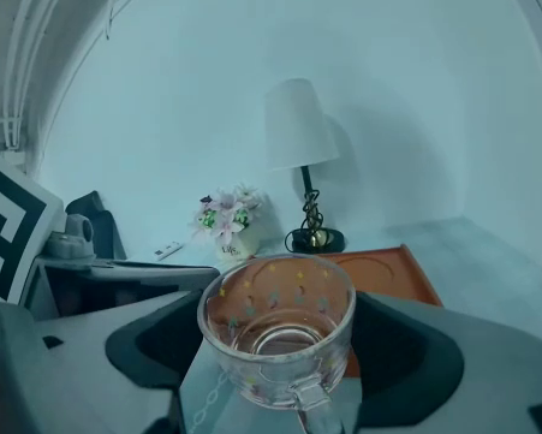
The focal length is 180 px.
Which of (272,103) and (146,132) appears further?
(146,132)

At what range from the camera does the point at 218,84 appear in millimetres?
460

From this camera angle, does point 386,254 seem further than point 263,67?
No

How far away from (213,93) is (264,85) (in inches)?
6.72

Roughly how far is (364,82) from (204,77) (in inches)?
18.48

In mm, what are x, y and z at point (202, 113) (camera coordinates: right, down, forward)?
(-220, -326, 507)

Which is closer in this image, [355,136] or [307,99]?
[307,99]

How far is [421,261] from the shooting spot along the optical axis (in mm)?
272

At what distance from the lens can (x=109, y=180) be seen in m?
0.802

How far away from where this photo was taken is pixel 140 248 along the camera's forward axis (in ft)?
2.771

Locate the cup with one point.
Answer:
(277, 334)

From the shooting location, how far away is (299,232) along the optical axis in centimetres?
43.0

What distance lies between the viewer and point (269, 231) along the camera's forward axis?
1.818 feet

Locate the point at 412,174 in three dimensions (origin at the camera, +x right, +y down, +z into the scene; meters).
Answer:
(0.353, -0.101, 0.375)

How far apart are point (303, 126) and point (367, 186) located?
23.6cm

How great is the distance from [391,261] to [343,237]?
0.206 meters

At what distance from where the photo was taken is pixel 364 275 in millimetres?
199

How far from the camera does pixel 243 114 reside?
0.468 m
